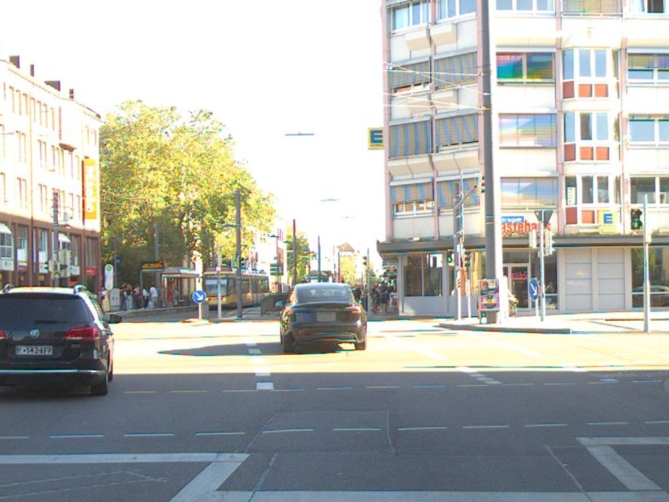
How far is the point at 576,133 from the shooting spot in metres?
57.4

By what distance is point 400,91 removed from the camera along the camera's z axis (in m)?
62.6

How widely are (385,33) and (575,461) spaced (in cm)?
5415

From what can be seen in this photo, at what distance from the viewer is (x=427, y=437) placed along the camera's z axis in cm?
1121

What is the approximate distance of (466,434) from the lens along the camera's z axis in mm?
11357

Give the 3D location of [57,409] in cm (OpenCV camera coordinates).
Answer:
(-330, 181, 1445)

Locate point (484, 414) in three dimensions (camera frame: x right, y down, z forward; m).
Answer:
(1.70, 1.78, 13.12)

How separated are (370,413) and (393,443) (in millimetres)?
2251

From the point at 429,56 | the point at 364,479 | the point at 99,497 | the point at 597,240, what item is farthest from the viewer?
the point at 429,56

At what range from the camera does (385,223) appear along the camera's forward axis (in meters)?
61.9

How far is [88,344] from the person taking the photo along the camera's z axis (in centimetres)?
1554

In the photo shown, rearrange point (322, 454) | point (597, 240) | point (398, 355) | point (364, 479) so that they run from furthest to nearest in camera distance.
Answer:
point (597, 240) → point (398, 355) → point (322, 454) → point (364, 479)

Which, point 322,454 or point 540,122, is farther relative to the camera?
point 540,122

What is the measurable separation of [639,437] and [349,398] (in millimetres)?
4948

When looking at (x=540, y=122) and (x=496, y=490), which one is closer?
(x=496, y=490)

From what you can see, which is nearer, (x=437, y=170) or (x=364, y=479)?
(x=364, y=479)

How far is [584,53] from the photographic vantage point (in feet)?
190

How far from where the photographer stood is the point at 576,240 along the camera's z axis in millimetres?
56554

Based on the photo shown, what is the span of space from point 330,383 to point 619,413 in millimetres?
5662

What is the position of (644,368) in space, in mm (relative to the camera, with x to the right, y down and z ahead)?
(5327, 1936, 19647)

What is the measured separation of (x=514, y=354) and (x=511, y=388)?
24.0 ft

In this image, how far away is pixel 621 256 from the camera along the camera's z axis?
57714 mm

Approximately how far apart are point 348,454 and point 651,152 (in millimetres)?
50744
